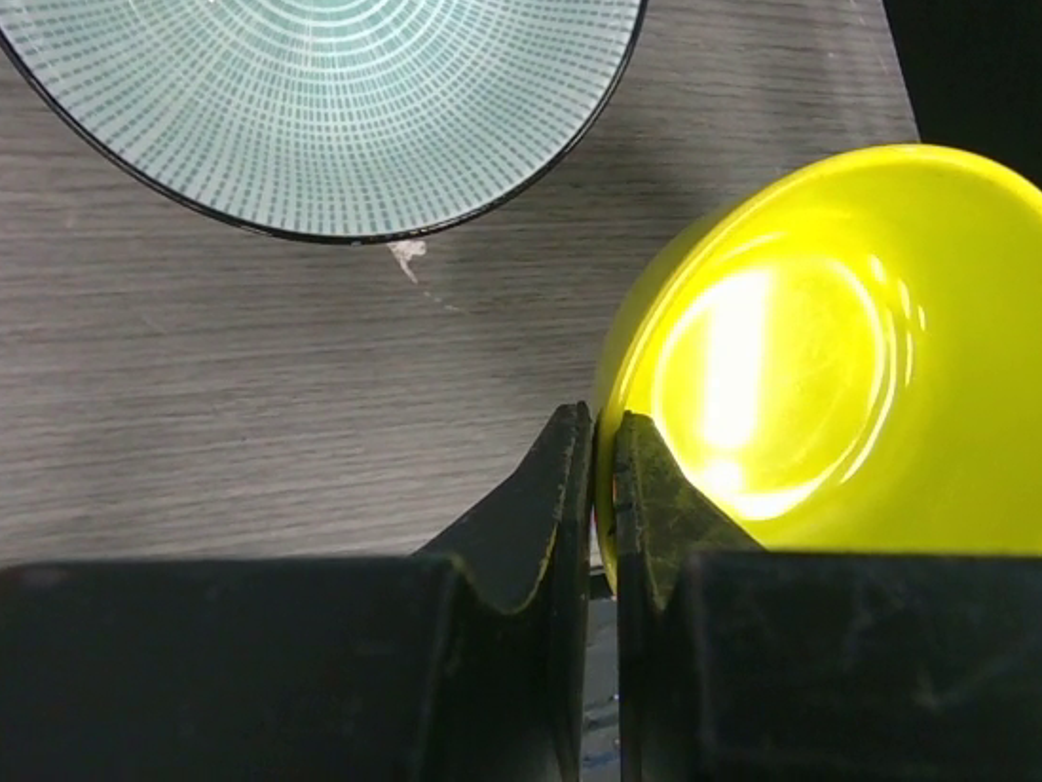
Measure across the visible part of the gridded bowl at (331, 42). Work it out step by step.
Actual span ~ 10.0 cm
Edge pixels: (10, 55), (629, 55)
Span in pixels = 629 - 10 = 619 px
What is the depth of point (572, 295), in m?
0.23
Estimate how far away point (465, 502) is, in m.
0.23
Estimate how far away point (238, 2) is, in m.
0.15
